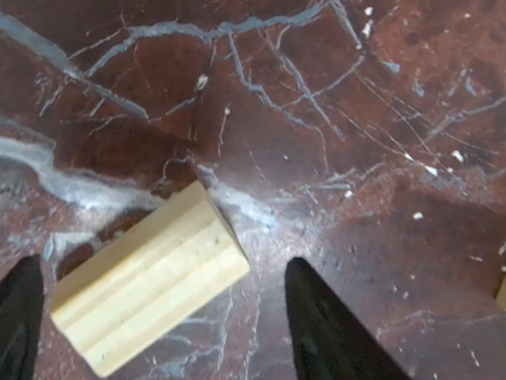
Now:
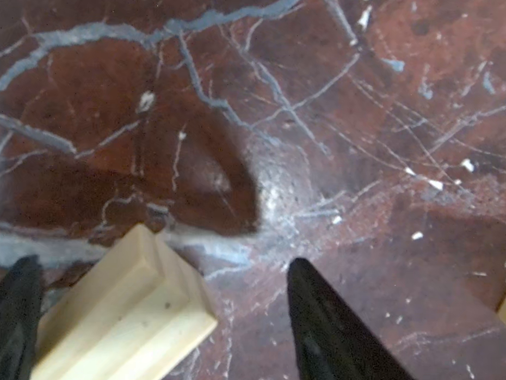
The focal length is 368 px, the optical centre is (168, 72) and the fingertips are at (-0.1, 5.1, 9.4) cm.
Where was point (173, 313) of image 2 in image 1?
[220, 249]
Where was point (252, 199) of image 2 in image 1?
[279, 169]
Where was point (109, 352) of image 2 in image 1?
[168, 274]
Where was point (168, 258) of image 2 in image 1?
[214, 209]
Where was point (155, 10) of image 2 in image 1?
[213, 14]
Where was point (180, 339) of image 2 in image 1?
[223, 273]
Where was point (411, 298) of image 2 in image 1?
[415, 274]
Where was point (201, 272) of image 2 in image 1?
[237, 229]
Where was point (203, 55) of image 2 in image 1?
[245, 50]
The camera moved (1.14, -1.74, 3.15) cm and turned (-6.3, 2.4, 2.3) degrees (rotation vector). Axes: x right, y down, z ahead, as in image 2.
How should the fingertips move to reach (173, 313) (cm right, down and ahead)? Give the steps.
Same point in image 1: (220, 249)
Lens distortion: small
Corrected for the turn = (220, 249) rotated by (6.3, -2.4, -2.3) degrees = (208, 199)
Disparity in y = 199 - 313 = -114 px
Pixels from centre = 199 - 72 = 127 px
Depth = (focal length * move down - pixels from centre * move ahead) / disparity = (368 * (-1.74) - 127 * 3.15) / (-114) = (-640.32 - 400.05) / (-114) = -1040.37 / (-114) = 9.1 cm
Right of the camera: about 0.1 cm
Down from the camera: about 5.6 cm
Offset = (right, down, depth) - fingertips = (0.1, 5.6, 9.1) - (-0.1, 5.1, 9.4) = (0.2, 0.5, -0.3) cm
If I closed now, would that point be between the fingertips? yes
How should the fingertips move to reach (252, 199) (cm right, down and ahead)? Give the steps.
Same point in image 1: (279, 169)
Lens distortion: small
Corrected for the turn = (279, 169) rotated by (6.3, -2.4, -2.3) degrees = (263, 122)
Disparity in y = 122 - 199 = -77 px
Pixels from centre = 122 - 72 = 50 px
Depth = (focal length * move down - pixels from centre * move ahead) / disparity = (368 * (-1.74) - 50 * 3.15) / (-77) = (-640.32 - 157.5) / (-77) = -797.82 / (-77) = 10.4 cm
Right of the camera: about 2.4 cm
Down from the camera: about 3.4 cm
Offset = (right, down, depth) - fingertips = (2.4, 3.4, 10.4) - (-0.1, 5.1, 9.4) = (2.5, -1.7, 1.0) cm
If I closed now, would that point be between the fingertips? no
